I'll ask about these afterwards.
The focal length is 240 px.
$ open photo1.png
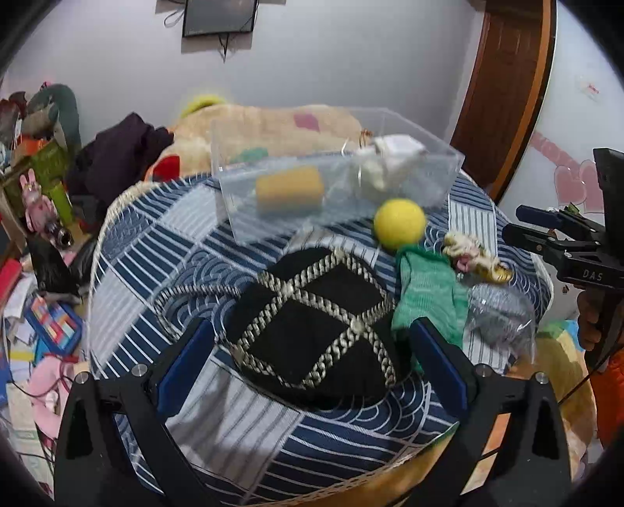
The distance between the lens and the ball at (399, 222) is 198 mm.
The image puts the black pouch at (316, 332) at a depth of 120 mm.
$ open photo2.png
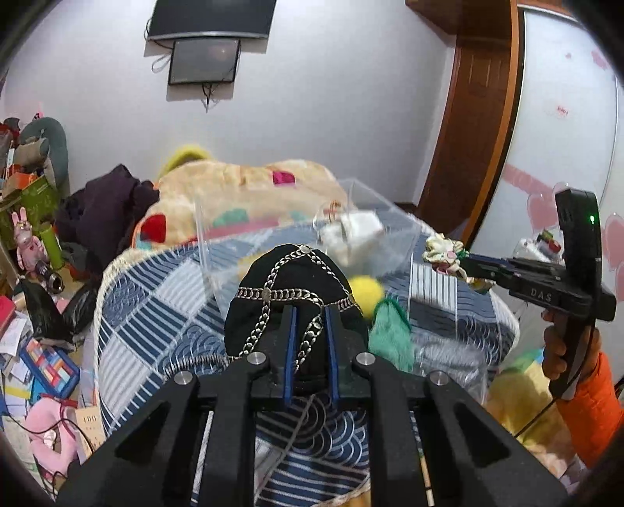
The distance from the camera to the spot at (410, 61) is 1458 mm.
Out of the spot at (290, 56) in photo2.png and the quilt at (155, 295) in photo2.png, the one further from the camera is the spot at (290, 56) in photo2.png.
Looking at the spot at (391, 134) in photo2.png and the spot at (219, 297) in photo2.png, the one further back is the spot at (391, 134) in photo2.png.
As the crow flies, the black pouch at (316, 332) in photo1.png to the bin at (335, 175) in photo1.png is 123 mm.
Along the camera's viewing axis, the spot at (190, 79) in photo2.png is 963 mm out.
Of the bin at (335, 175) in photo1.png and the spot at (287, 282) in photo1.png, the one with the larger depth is the bin at (335, 175) in photo1.png.
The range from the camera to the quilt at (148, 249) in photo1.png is 199 mm.
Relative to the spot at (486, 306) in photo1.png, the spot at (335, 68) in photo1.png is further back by 1116 mm.
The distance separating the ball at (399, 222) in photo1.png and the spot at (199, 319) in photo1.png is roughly 171 mm.
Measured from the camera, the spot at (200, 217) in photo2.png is 261 mm away.
